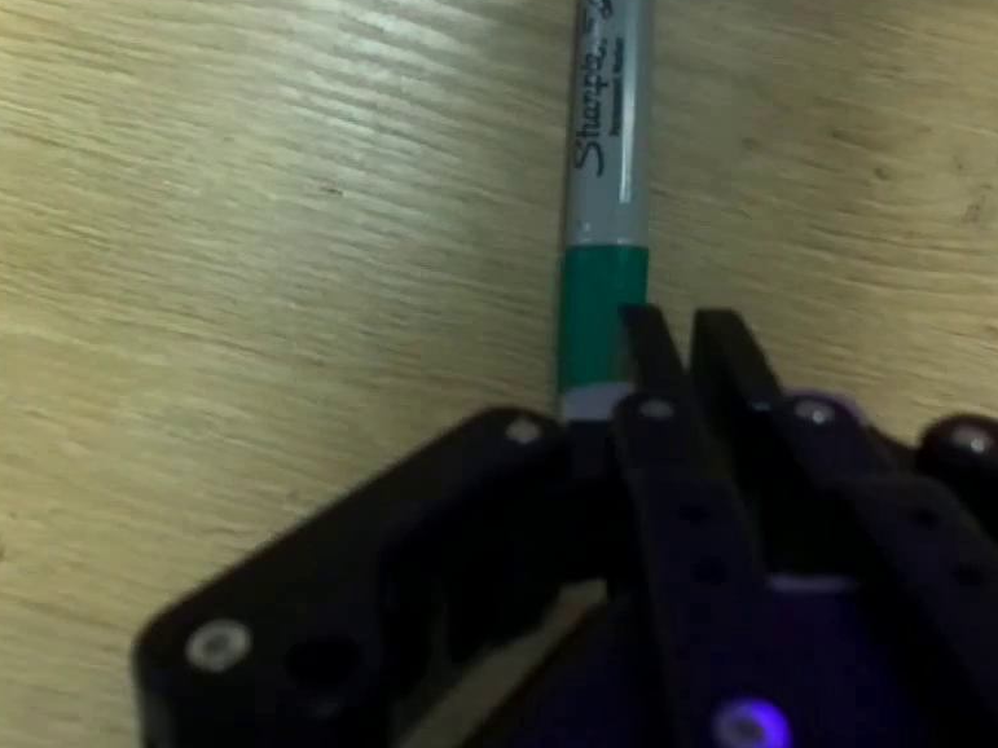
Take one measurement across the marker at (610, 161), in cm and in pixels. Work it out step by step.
Real span: about 1.8 cm
Edges: (567, 159), (645, 163)
Span in the image = sqrt((645 - 567)^2 + (163 - 159)^2) = 78 px
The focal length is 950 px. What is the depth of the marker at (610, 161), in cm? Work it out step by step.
Depth = focal length * real span / span in the image = 950 * 1.8 / 78 = 21.9 cm
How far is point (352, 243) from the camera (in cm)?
23.4
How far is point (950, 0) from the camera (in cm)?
25.2
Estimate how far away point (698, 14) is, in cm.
24.6
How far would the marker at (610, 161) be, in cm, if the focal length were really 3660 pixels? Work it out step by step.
Depth = focal length * real span / span in the image = 3660 * 1.8 / 78 = 84.5 cm
